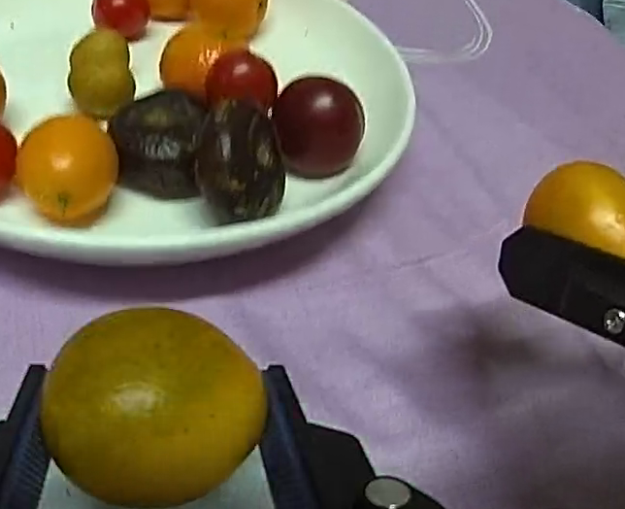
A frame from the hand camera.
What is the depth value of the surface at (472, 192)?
27.4 cm
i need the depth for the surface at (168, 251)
16.7 cm
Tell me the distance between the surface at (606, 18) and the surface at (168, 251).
100.7 cm
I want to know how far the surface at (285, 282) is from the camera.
21.4 cm
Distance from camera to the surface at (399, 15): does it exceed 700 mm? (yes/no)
No
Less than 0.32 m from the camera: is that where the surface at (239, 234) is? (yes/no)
Yes
